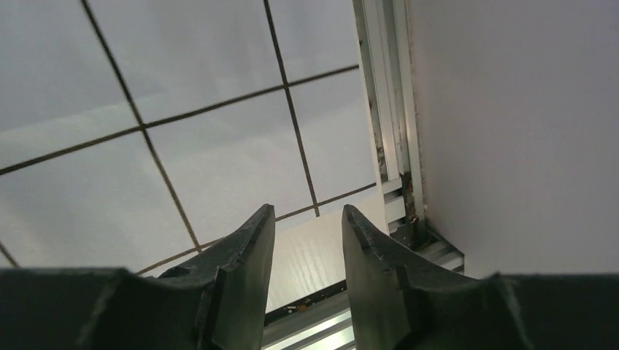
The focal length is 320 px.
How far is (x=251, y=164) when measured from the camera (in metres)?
0.193

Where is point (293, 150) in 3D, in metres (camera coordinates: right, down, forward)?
(-0.012, -0.015, 0.198)

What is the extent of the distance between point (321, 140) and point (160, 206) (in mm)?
105

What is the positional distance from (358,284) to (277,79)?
0.121m

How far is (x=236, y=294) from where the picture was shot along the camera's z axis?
71mm

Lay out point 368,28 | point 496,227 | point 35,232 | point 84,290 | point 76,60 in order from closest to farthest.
point 84,290 → point 76,60 → point 35,232 → point 368,28 → point 496,227

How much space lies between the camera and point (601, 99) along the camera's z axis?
0.132 metres

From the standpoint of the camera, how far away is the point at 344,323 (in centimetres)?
27.1

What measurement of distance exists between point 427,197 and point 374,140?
123 mm

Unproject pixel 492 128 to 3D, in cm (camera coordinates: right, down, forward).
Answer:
(11.2, -2.9, 19.4)

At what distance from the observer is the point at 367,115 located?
0.206 meters

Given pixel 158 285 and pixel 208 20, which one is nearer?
pixel 158 285

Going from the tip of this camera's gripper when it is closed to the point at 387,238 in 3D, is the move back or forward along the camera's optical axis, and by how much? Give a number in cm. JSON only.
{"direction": "back", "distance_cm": 4.9}

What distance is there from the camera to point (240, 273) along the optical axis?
75 millimetres

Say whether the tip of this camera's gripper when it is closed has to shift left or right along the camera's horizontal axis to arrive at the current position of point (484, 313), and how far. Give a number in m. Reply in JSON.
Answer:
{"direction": "right", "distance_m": 0.021}

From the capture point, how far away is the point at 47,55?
139 millimetres

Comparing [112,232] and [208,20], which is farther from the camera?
[112,232]

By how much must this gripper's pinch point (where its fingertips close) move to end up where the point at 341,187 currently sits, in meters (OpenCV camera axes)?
(0.022, -0.009, 0.070)

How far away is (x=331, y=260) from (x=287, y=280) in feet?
0.119

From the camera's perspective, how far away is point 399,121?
26.0 cm

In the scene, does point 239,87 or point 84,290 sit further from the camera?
point 239,87

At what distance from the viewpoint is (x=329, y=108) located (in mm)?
195

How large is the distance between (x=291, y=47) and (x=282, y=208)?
0.100 meters

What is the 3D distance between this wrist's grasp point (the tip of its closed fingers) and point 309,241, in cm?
8.5

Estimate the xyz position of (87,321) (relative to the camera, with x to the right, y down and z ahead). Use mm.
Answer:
(-21, 14, 29)

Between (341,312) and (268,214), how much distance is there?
17.7 cm

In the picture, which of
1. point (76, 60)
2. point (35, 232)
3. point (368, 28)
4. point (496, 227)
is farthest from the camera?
point (496, 227)
